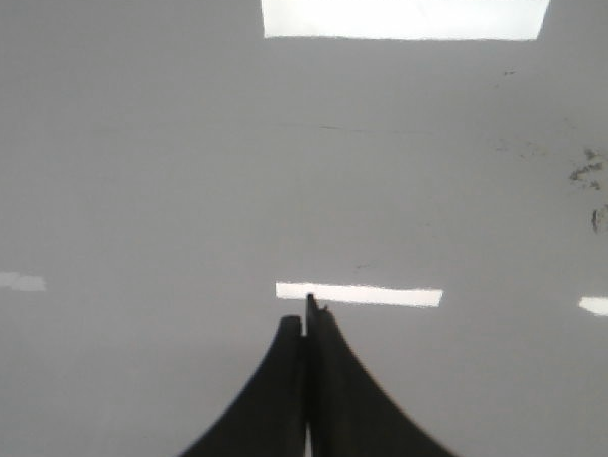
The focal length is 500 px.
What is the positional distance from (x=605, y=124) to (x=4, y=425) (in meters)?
0.45

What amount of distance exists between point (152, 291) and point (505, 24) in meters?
0.32

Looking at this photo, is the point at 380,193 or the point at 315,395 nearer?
the point at 315,395

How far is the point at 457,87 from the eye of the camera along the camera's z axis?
35.8cm

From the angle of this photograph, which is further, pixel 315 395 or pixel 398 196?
pixel 398 196

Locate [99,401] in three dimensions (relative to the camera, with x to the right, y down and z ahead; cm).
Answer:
(-13.2, 11.2, 32.6)

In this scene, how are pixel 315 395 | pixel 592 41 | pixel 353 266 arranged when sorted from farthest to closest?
1. pixel 592 41
2. pixel 353 266
3. pixel 315 395

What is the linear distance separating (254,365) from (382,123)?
18.8 centimetres

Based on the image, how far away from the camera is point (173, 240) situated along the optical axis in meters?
0.34

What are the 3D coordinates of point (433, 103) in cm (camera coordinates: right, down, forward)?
(9.3, -8.9, 35.6)

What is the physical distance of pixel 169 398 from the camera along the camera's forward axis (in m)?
0.33

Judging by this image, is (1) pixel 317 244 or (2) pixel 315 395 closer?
(2) pixel 315 395

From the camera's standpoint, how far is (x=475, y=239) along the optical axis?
0.34 m

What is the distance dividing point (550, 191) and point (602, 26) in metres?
0.13

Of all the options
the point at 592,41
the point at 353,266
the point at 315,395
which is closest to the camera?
the point at 315,395

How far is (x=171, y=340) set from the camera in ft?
1.09

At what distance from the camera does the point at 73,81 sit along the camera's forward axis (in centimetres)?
36.9

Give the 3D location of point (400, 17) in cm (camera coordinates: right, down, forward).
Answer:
(7.1, -15.6, 36.8)

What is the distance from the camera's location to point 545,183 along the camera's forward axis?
0.34 m

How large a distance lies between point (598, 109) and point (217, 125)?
10.61 inches

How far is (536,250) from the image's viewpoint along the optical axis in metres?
0.34

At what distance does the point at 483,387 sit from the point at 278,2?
1.001 feet

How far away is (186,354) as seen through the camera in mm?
330
